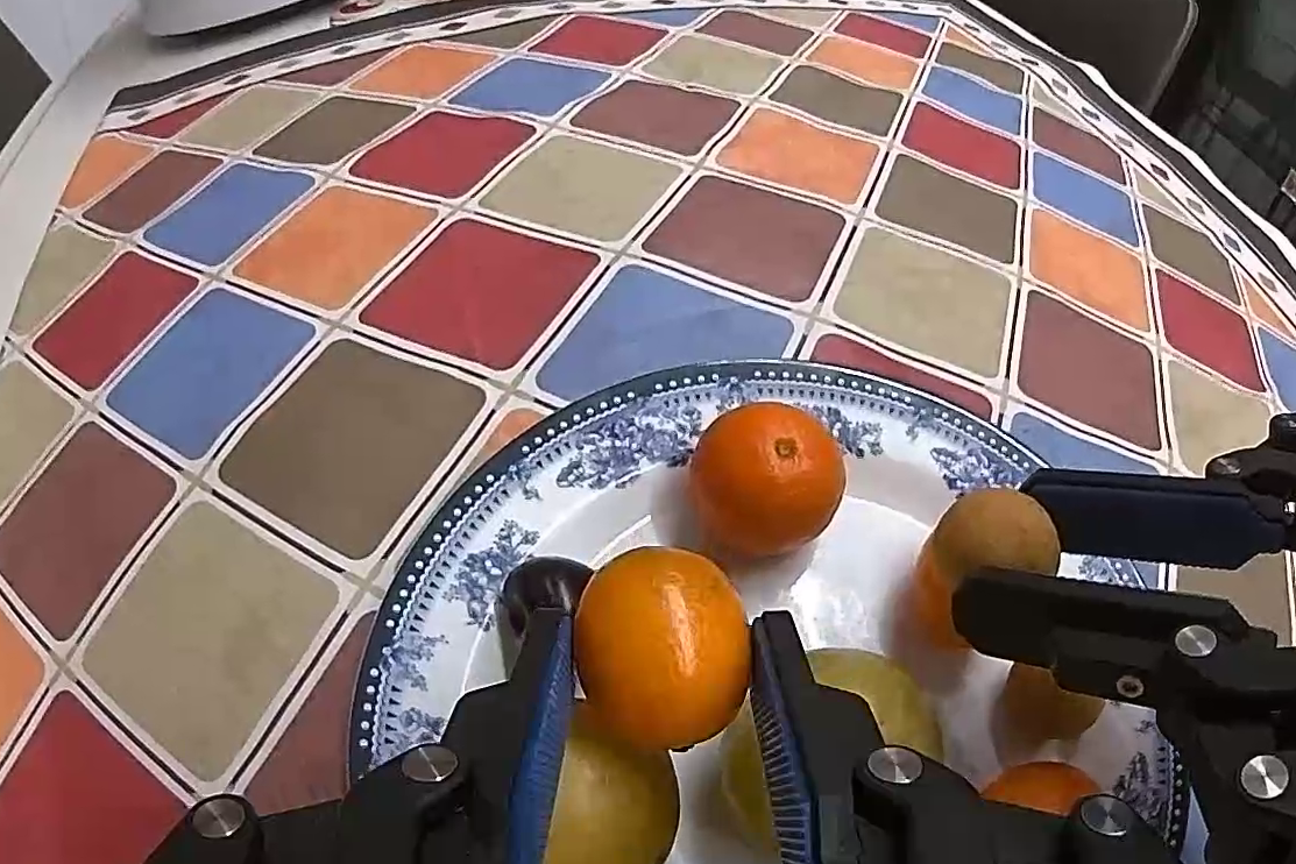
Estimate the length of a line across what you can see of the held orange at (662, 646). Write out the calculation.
Real size ≈ 3.4 cm
Edges: (662, 546), (662, 750)
Size in pixels = 750 − 546 = 204 px
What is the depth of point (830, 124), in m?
0.338
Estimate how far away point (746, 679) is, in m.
0.112
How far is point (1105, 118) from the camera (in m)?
0.413
